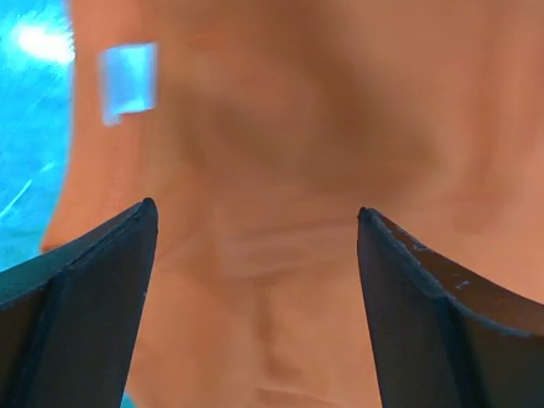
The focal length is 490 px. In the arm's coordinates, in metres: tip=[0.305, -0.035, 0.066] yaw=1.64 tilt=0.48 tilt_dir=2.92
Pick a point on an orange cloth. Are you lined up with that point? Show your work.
Orange cloth: at (428, 39)
Where the gripper would land: (240, 140)
Gap right in the image ≈ 0.075 m
Gap up in the image ≈ 0.042 m
Image right, in the arm's axes = (cos(yaw), sin(yaw)) = (cos(1.64), sin(1.64)) = (-0.069, 0.998)
Image up, in the arm's axes = (-sin(yaw), cos(yaw)) = (-0.998, -0.069)
Move = gap right × image right + gap up × image up = 0.075 × (-0.069, 0.998) + 0.042 × (-0.998, -0.069) = (-0.047, 0.072) m
New position = tip + move = (0.305, -0.035) + (-0.047, 0.072) = (0.258, 0.037) m
Length of the move = √((-0.047)² + 0.072²) = 0.086 m
Lined up (within 0.02 m)? 0.086 ≥ 0.02, so no
